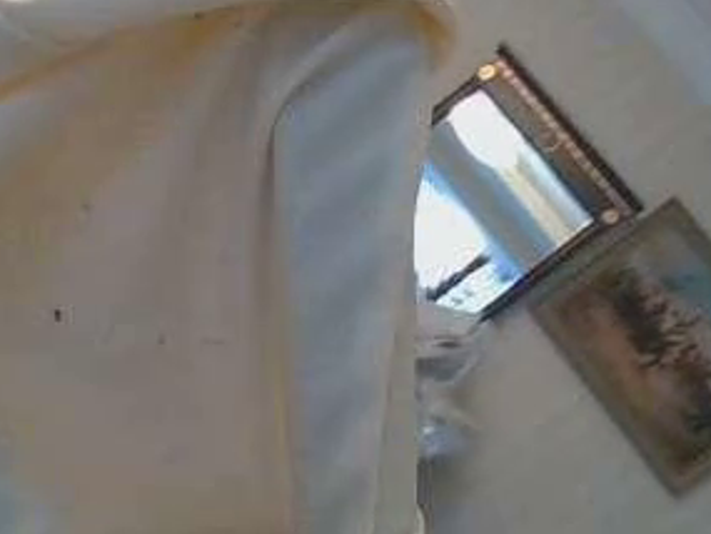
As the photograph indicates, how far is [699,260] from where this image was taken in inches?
132.42

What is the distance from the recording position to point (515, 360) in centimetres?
339.9

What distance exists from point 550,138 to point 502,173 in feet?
0.647

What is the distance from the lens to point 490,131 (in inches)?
137.07

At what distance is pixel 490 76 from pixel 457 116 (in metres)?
0.173

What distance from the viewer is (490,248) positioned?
342.9 cm

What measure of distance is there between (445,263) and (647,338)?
28.62 inches

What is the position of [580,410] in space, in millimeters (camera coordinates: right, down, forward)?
(764, 494, 3349)

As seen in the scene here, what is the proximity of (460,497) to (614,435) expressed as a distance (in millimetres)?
565

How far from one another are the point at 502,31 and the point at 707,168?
85.6 centimetres

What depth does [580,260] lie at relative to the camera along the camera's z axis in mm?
3409

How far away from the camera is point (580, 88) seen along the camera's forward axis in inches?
138.34

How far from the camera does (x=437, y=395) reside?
2962 millimetres

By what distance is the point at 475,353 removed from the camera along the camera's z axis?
3.021m

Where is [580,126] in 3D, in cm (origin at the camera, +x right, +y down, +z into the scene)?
(77.7, -48.4, 349.2)

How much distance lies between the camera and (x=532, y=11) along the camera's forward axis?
11.732ft

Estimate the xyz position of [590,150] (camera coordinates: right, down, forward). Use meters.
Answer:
(0.795, -0.390, 3.418)

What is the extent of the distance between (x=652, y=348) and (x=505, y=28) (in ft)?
4.060
